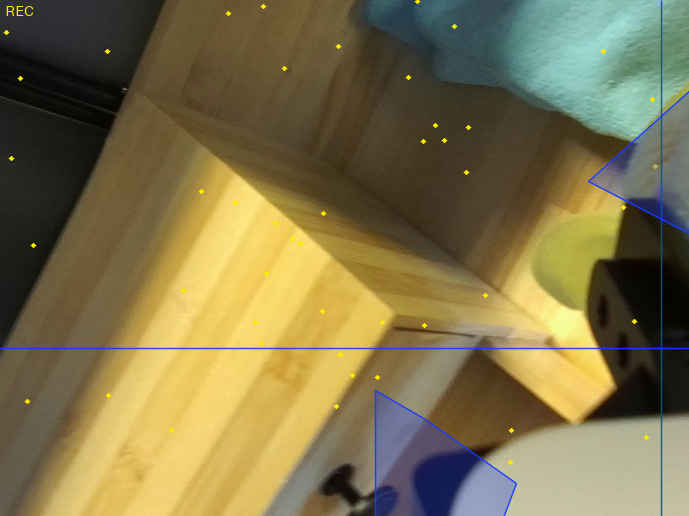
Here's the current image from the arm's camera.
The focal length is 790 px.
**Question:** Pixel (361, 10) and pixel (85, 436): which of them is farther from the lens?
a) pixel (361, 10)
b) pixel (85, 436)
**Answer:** a

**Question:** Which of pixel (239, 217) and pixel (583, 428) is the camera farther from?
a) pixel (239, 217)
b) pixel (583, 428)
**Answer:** a

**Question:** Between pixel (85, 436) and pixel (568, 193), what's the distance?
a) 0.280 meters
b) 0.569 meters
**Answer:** a

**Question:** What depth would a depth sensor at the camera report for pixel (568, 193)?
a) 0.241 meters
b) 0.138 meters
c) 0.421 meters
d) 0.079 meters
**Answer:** c

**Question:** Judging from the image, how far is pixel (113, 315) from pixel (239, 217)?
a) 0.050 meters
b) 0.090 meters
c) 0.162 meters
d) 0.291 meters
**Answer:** b

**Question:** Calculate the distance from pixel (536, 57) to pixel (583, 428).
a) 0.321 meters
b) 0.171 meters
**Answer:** a

